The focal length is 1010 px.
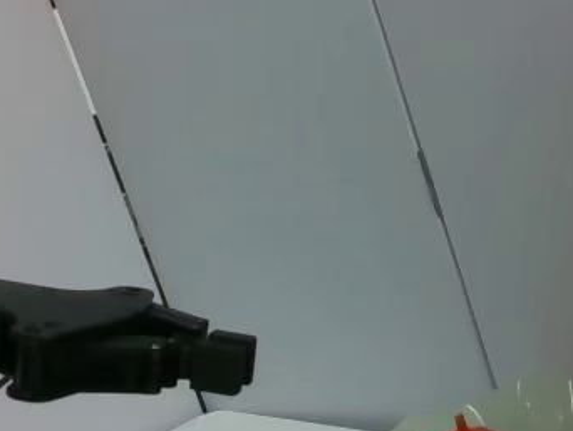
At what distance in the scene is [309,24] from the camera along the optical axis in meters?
0.713

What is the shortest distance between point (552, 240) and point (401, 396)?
0.224 meters

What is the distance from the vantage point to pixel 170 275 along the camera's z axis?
0.990 meters

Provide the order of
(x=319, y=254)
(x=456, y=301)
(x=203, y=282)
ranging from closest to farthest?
(x=456, y=301)
(x=319, y=254)
(x=203, y=282)

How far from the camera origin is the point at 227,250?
2.944 feet

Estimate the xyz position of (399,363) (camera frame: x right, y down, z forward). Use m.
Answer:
(0.085, 0.112, 0.761)

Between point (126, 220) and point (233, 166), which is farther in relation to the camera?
point (126, 220)

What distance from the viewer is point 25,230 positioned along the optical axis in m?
0.944

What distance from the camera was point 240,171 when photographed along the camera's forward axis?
0.841 metres

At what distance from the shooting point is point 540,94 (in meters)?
0.573

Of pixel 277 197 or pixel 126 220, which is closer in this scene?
pixel 277 197

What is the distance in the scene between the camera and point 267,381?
36.16 inches

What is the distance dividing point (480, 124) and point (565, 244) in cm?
9.0

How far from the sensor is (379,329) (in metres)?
0.766

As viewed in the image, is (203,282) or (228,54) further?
(203,282)

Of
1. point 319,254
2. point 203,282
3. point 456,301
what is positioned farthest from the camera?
point 203,282

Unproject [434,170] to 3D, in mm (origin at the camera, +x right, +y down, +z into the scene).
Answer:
(97, -30, 662)

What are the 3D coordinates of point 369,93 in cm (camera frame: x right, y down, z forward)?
(5.6, -8.3, 68.8)

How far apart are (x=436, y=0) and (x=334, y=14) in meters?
0.096

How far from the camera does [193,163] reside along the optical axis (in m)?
0.891

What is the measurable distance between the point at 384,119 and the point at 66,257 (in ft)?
1.313

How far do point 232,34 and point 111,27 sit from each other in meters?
0.174

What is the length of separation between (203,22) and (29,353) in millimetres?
448
